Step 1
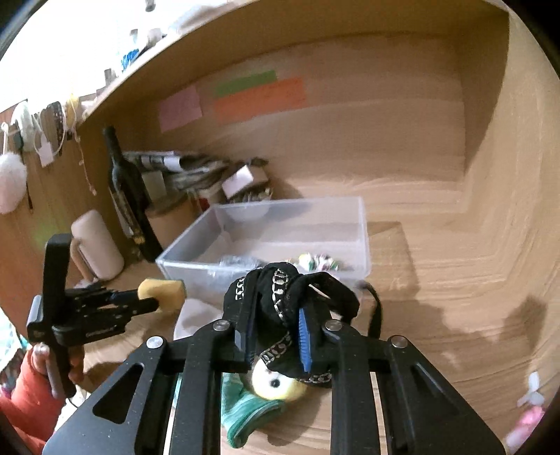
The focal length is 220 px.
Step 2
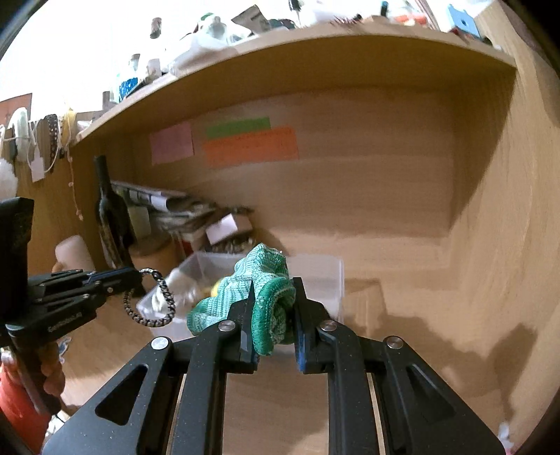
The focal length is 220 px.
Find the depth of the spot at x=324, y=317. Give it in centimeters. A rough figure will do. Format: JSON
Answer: {"estimate_cm": 9}
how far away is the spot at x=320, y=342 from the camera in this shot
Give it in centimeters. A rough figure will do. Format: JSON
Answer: {"estimate_cm": 7}
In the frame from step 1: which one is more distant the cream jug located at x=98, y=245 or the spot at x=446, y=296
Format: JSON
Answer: {"estimate": "cream jug located at x=98, y=245"}
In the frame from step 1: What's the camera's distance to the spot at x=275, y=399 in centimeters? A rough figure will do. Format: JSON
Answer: {"estimate_cm": 13}
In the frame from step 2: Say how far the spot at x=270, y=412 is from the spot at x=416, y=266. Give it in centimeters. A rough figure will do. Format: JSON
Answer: {"estimate_cm": 37}
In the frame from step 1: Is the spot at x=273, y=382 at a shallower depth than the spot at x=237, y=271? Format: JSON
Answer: {"estimate": true}
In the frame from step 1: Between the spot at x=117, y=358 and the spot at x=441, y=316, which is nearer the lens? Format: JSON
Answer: {"estimate": "spot at x=441, y=316"}
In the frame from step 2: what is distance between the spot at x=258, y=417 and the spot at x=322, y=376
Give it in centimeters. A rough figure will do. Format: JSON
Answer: {"estimate_cm": 9}
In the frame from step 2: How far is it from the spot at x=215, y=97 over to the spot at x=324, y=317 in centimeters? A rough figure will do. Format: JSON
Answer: {"estimate_cm": 36}
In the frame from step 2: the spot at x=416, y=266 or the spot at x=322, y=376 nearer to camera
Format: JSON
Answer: {"estimate": "spot at x=322, y=376"}
